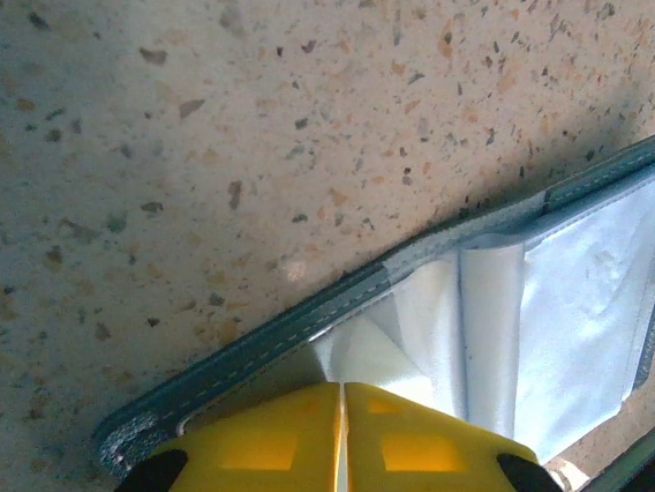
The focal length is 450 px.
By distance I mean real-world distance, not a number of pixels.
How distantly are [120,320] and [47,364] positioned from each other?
0.42 inches

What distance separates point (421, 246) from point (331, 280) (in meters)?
0.020

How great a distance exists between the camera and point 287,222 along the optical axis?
7.6 cm

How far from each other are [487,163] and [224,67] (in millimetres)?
63

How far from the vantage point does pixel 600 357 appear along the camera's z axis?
0.430ft

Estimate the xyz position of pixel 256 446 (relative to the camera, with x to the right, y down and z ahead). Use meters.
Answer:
(-0.011, 0.031, 0.070)

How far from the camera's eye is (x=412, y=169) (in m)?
0.087

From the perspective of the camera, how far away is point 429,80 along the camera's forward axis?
81 millimetres

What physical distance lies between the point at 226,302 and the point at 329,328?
0.070 ft

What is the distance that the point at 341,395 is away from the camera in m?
0.085

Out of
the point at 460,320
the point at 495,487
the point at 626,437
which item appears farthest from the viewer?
the point at 626,437

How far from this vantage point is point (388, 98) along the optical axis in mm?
78

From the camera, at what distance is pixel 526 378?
0.114 metres

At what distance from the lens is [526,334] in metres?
0.106

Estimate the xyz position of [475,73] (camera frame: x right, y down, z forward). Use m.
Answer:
(0.029, -0.034, 0.087)

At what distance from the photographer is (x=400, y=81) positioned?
0.078 metres

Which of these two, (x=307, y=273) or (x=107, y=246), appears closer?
(x=107, y=246)

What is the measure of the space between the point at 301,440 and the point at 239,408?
0.018m

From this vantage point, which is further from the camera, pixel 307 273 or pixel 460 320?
pixel 460 320

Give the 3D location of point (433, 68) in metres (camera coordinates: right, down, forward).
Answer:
(0.019, -0.032, 0.081)

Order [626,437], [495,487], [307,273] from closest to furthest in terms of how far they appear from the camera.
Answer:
[495,487] → [307,273] → [626,437]

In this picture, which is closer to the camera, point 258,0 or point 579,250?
point 258,0

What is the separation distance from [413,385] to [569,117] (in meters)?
0.077
